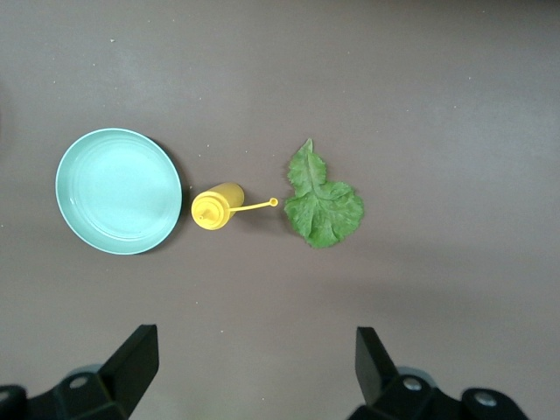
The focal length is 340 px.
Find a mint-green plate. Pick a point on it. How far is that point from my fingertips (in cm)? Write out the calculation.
Where the fingertips would meet: pixel (259, 334), depth ~ 16.4 cm
Mint-green plate: pixel (119, 196), depth ~ 54.4 cm
Ahead = object depth - fingertip depth = 54.4 - 16.4 = 38.0 cm
Right of the fingertips ~ -25.2 cm
Down from the fingertips ~ -8.4 cm
Distance = sqrt(ahead**2 + right**2 + down**2) = sqrt(38.0**2 + (-25.2)**2 + (-8.4)**2) = 46.4 cm
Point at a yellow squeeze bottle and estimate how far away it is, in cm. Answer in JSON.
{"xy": [216, 205], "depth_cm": 39.6}
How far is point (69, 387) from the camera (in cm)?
10.2
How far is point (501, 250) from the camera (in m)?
0.550
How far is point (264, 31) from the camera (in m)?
0.500
